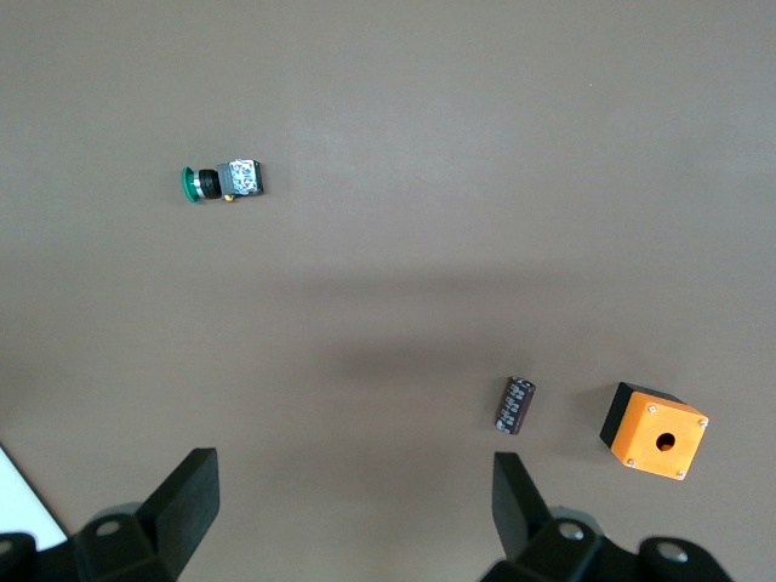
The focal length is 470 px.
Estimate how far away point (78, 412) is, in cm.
57.2
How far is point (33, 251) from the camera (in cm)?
53.7
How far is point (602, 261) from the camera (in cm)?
53.3
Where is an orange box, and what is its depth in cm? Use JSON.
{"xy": [654, 433], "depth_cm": 50.5}
